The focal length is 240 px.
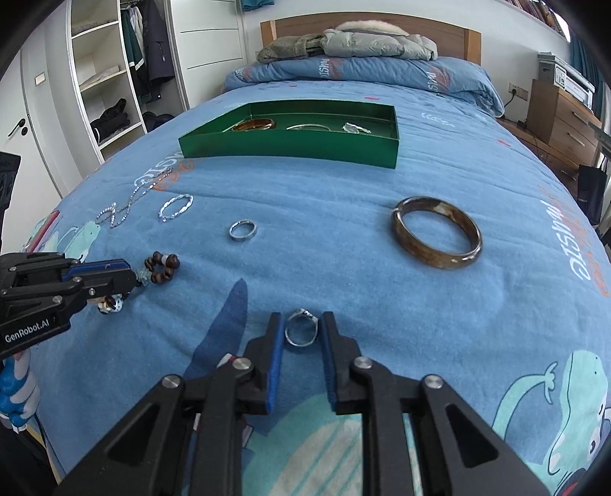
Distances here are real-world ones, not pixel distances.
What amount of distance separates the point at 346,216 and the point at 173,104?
66.68 inches

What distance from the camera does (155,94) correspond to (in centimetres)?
103.8

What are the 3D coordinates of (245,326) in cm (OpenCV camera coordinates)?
(-3.1, 3.8, 12.2)

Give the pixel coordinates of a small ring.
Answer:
(301, 330)

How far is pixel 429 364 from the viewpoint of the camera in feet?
0.319

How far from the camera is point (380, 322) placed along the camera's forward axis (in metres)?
0.117

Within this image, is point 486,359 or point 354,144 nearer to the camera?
point 486,359

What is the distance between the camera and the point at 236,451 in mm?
43

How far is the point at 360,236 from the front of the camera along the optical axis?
159mm

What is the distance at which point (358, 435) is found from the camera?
0.081 metres

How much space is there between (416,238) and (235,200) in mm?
153

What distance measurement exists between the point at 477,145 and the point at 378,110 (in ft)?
0.653

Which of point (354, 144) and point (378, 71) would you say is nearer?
point (354, 144)

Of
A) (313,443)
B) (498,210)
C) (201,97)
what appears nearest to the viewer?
(313,443)

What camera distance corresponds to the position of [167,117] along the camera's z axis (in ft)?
3.985

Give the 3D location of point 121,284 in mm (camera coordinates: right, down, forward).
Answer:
(-129, 19, 130)

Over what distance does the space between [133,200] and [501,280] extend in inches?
15.70

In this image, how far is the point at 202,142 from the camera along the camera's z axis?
27.4cm
